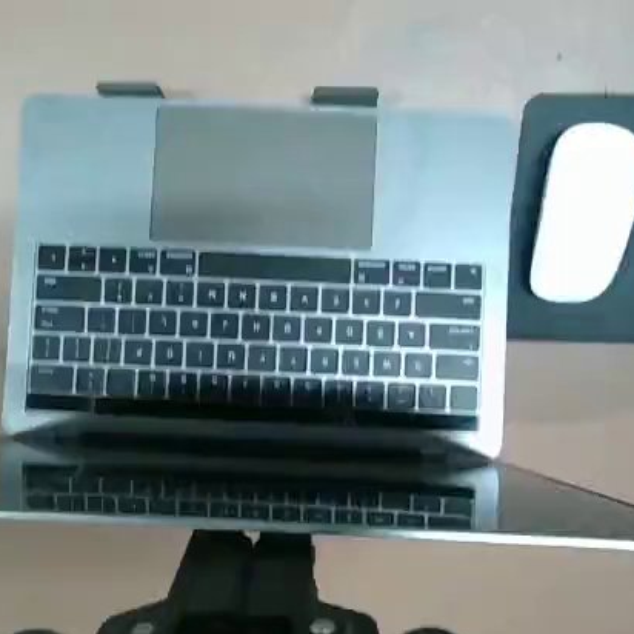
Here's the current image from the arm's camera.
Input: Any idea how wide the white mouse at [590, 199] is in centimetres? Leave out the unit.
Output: 5.9
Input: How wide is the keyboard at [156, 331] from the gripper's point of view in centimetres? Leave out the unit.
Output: 9.9
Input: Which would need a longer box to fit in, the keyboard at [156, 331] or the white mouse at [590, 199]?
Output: keyboard
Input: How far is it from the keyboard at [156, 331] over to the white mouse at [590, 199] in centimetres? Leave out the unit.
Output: 28.4
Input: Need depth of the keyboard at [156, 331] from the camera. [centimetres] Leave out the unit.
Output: 36.2
